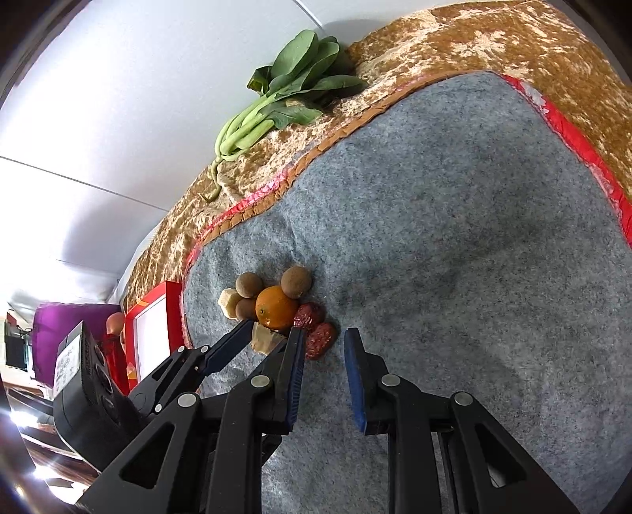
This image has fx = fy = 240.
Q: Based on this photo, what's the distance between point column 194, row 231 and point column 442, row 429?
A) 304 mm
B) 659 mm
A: A) 304 mm
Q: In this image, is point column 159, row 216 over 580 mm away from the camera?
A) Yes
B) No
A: B) No
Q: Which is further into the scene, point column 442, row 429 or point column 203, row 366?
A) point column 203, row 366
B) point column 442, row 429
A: A) point column 203, row 366
